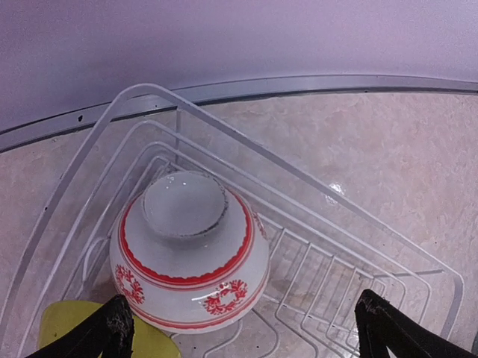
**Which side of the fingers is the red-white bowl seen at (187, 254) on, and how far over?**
left: 2.7 cm

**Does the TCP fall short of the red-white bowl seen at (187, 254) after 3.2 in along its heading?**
nope

